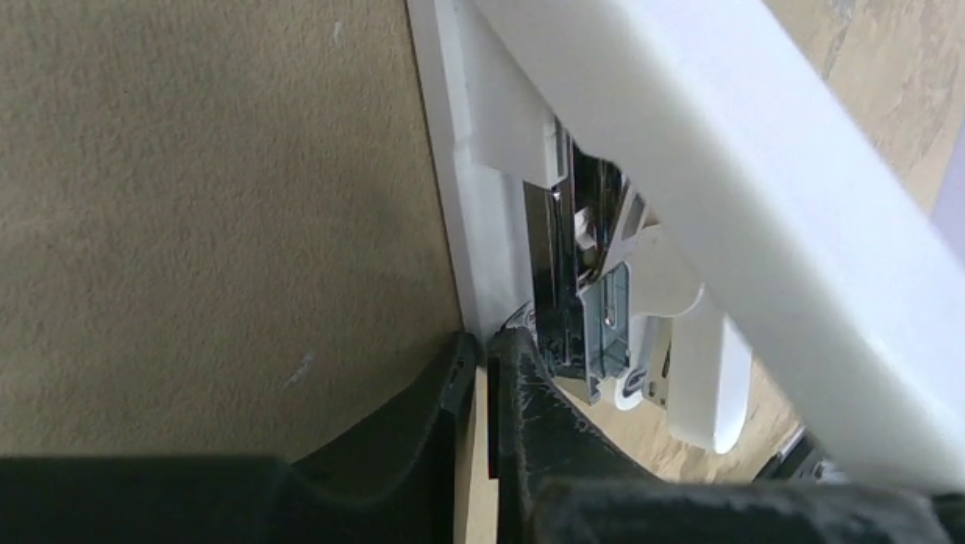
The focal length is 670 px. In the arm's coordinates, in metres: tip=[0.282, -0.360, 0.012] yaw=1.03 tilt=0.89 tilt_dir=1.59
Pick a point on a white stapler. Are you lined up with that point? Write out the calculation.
White stapler: at (684, 219)
Going straight down, the gripper lands at: (469, 331)
Gap right in the image ≈ -0.010 m (measured in the arm's xy plane; from this camera angle, the point appears right of the landing spot)
Gap up in the image ≈ 0.046 m
Image right, in the arm's axes = (cos(yaw), sin(yaw)) = (cos(1.03), sin(1.03)) = (0.515, 0.857)
Image up, in the arm's axes = (-sin(yaw), cos(yaw)) = (-0.857, 0.515)
Move = gap right × image right + gap up × image up = -0.010 × (0.515, 0.857) + 0.046 × (-0.857, 0.515) = (-0.045, 0.015) m
New position = tip + move = (0.282, -0.360) + (-0.045, 0.015) = (0.237, -0.345) m
Length of the move = √((-0.045)² + 0.015²) = 0.047 m
Lined up (within 0.02 m)? 0.047 ≥ 0.02, so no
